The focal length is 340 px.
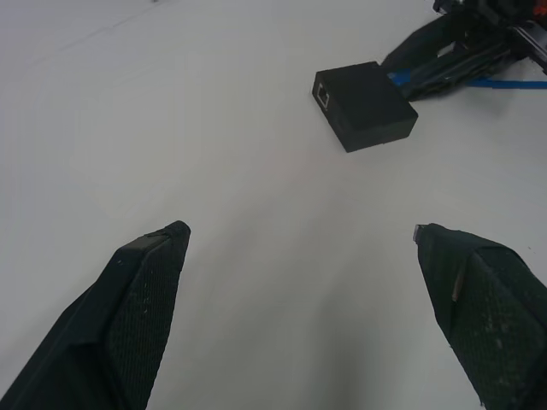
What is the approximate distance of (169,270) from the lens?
87 mm

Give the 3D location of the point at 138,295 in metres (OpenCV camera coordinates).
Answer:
(-0.027, 0.018, 0.068)

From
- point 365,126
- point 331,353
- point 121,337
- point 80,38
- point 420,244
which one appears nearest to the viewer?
point 121,337

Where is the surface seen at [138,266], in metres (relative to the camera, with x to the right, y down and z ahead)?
(-0.028, 0.013, 0.070)

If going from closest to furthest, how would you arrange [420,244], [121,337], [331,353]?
[121,337], [420,244], [331,353]

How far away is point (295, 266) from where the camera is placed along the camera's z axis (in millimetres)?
161

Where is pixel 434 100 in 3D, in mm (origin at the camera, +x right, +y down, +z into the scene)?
(112, -74, 232)

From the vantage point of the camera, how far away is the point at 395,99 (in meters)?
0.204

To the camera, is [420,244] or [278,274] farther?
[278,274]

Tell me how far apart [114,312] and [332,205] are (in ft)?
0.457

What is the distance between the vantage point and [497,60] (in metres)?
0.216

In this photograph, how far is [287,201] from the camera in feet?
0.608

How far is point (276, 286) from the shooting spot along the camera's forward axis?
0.505 feet

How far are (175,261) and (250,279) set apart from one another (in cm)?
6.6

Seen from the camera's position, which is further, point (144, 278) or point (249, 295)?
point (249, 295)

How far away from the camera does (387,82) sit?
0.697 feet

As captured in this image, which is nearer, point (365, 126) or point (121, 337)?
point (121, 337)

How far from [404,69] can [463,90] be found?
5.2 centimetres

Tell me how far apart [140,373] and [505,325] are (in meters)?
0.072

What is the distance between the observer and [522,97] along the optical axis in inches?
9.29

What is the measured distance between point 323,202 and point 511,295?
12.7cm

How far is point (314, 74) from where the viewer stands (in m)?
0.242

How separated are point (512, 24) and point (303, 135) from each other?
140 millimetres
